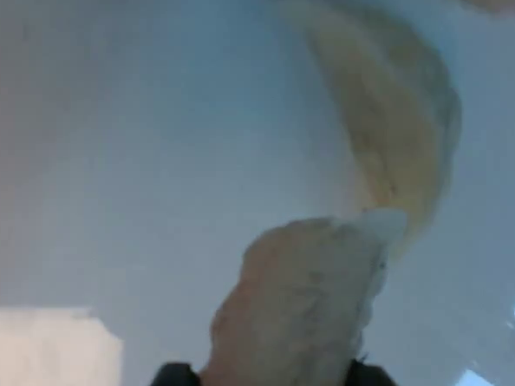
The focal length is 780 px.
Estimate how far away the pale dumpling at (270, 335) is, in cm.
11.0
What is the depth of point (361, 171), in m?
0.168
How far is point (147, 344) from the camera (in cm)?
17.0
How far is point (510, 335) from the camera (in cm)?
18.6
